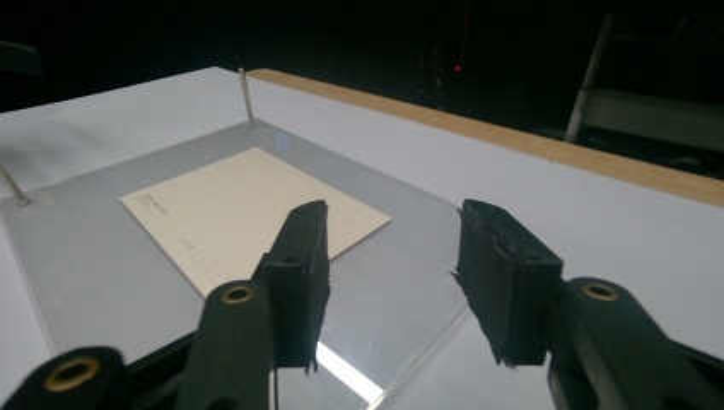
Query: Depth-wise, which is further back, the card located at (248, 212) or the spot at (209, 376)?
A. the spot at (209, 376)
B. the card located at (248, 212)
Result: B. the card located at (248, 212)
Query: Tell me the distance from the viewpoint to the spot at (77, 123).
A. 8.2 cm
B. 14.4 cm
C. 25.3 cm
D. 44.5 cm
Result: D. 44.5 cm
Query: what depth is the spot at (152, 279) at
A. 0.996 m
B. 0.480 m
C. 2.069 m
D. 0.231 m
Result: D. 0.231 m
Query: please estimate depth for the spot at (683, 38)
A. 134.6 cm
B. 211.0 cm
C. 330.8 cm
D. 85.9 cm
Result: A. 134.6 cm
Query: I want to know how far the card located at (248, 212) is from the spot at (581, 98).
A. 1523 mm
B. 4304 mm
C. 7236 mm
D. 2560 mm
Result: A. 1523 mm
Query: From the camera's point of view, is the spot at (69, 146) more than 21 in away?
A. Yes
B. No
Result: B. No
